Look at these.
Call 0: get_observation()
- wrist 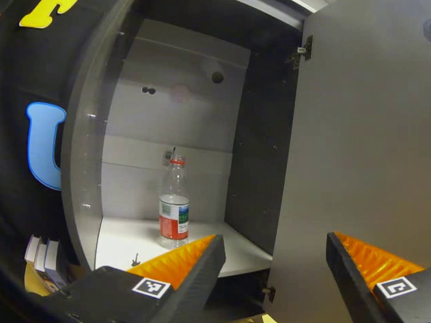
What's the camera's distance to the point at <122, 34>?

311 mm.

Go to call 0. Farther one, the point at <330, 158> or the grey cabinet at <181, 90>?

The grey cabinet at <181, 90>.

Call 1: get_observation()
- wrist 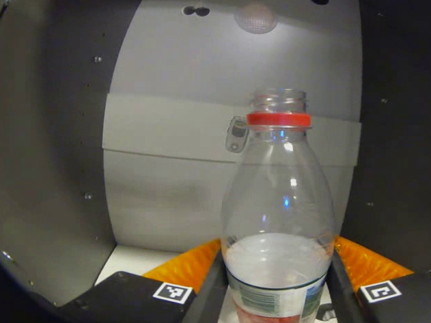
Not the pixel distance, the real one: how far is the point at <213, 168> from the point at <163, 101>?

112 mm.

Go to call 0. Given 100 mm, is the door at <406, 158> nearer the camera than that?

No.

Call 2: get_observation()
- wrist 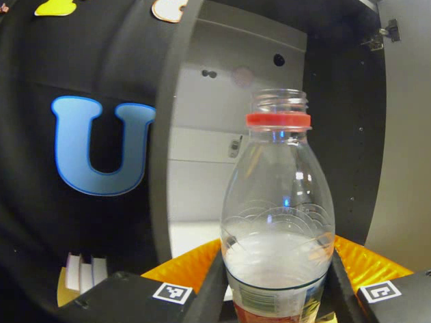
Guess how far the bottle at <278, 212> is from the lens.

89 mm.

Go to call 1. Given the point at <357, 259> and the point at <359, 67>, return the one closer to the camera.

The point at <357, 259>.

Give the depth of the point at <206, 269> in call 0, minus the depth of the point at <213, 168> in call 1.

-153 mm.

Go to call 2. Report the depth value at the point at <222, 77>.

483 mm.

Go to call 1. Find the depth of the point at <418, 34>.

126 mm.

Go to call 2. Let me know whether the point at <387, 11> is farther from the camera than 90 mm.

Yes.

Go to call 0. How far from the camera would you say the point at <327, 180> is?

288 mm.

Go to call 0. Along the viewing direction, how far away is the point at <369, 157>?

223 mm.

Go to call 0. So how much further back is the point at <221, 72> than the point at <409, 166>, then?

427 mm.

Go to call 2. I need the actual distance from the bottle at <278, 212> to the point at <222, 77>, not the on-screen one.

465 mm.

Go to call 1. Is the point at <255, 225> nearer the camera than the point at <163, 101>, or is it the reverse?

The point at <255, 225>.

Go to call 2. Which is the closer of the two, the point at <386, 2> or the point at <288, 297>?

The point at <288, 297>.

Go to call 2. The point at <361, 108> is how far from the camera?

348 mm.

